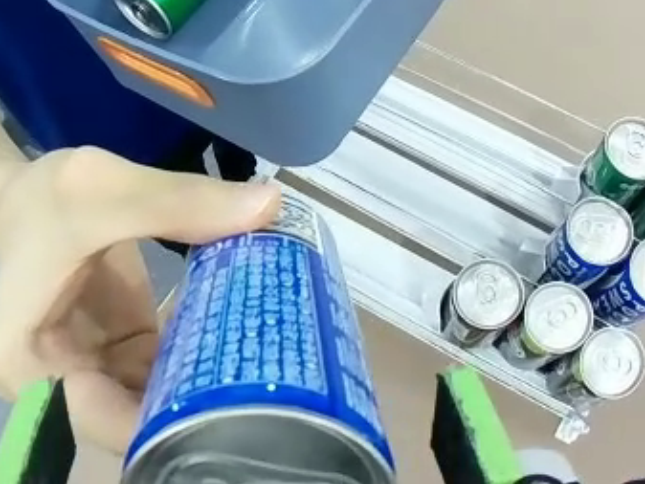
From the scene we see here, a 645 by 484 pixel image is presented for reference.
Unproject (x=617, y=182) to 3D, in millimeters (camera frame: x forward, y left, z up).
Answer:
(501, -229, 41)

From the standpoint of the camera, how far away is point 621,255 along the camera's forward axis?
467 mm

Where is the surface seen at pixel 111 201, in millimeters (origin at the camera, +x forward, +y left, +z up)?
(222, 70, 13)

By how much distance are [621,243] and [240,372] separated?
15.72 inches

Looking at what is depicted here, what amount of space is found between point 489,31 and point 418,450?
424 millimetres

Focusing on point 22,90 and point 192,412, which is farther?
point 22,90

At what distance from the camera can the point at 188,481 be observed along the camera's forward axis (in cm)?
14.3

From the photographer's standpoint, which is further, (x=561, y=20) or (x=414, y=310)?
(x=561, y=20)

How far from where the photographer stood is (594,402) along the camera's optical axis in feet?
1.799

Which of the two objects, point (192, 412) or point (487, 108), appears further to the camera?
point (487, 108)

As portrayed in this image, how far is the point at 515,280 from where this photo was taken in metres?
0.489

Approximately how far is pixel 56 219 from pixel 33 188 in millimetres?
19

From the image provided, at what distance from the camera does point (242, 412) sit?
13.8 cm

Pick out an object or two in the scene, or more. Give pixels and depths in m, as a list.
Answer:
- blue-and-white can (261, 406): 0.139 m

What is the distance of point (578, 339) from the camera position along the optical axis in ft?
1.542

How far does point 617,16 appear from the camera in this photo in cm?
68.3

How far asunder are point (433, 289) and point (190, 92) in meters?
0.325

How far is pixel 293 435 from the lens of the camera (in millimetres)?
141
